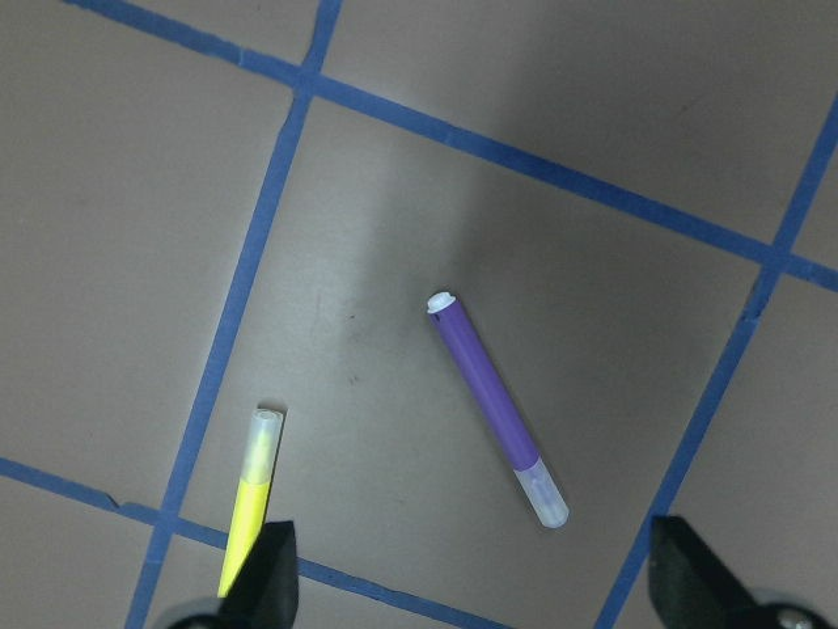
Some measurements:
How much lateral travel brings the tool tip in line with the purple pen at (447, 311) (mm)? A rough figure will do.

2 to the left

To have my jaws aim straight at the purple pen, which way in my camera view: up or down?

up

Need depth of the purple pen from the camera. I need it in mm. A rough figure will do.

289

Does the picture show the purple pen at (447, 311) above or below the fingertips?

above

